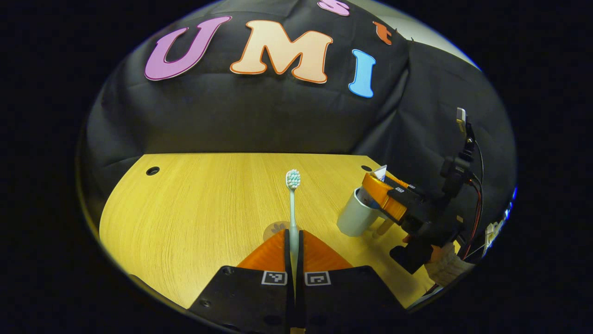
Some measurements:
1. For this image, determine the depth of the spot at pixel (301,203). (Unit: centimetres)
33.8 centimetres
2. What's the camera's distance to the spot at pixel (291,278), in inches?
2.6 inches
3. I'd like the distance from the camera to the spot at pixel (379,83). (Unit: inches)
21.3 inches
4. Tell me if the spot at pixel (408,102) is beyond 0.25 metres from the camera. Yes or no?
yes
